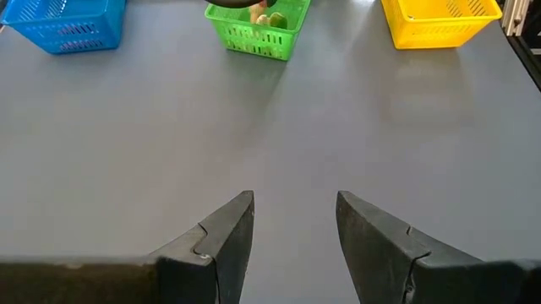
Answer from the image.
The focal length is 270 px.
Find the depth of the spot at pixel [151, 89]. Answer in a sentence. The spot at pixel [151, 89] has a depth from the camera of 0.331 m.
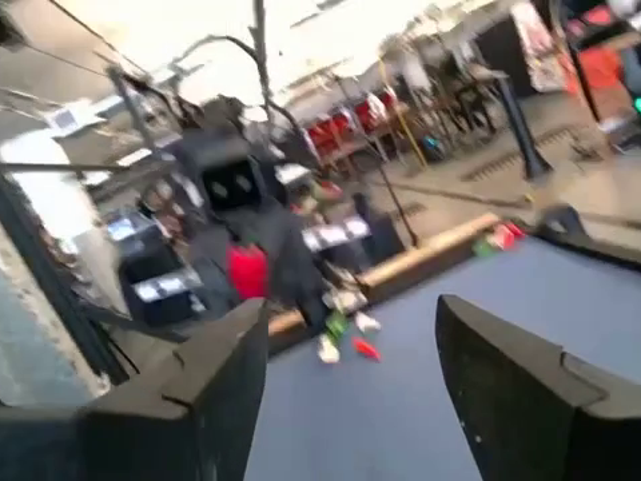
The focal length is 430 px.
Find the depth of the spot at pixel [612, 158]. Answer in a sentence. The spot at pixel [612, 158] has a depth from the camera of 3.443 m.
